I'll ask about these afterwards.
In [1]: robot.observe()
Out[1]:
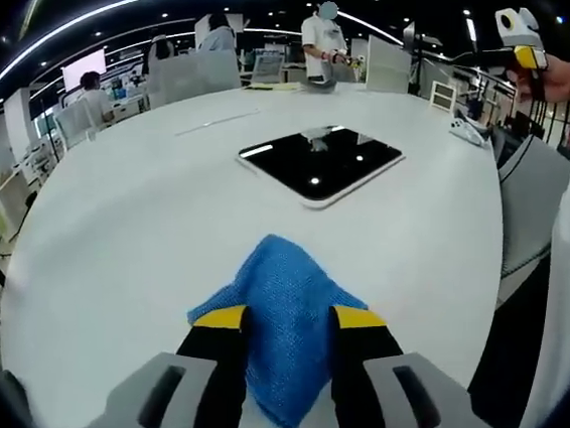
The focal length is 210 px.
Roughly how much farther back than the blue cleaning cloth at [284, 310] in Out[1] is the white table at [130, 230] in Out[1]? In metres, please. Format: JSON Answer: {"estimate_m": 0.079}
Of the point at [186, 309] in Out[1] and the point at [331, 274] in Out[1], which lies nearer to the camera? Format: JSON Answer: {"estimate": "point at [186, 309] in Out[1]"}
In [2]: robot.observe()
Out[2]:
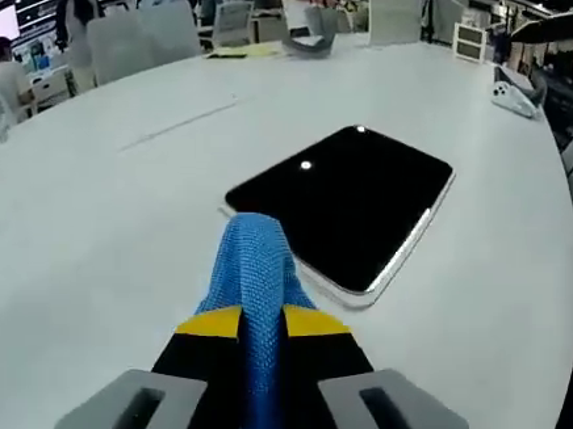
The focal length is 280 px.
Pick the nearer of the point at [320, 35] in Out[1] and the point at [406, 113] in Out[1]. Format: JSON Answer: {"estimate": "point at [406, 113] in Out[1]"}
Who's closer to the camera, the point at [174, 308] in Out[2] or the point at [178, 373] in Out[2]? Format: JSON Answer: {"estimate": "point at [178, 373] in Out[2]"}
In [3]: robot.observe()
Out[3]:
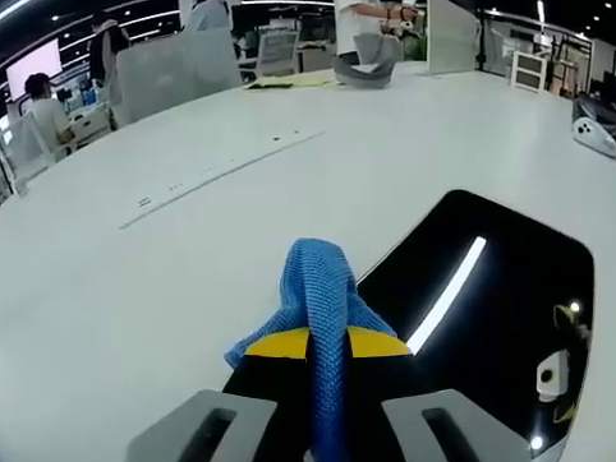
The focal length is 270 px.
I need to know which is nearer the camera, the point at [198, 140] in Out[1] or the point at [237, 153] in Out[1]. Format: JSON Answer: {"estimate": "point at [237, 153] in Out[1]"}
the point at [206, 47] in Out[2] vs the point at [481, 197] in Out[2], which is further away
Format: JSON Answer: {"estimate": "point at [206, 47] in Out[2]"}
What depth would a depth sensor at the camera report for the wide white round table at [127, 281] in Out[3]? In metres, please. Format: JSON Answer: {"estimate_m": 0.177}
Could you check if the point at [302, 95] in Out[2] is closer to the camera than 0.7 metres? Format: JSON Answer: {"estimate": true}
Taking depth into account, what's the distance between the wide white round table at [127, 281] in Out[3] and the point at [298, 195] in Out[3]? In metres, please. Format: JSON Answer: {"estimate_m": 0.169}
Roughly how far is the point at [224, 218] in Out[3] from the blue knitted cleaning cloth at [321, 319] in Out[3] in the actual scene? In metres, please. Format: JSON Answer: {"estimate_m": 0.151}
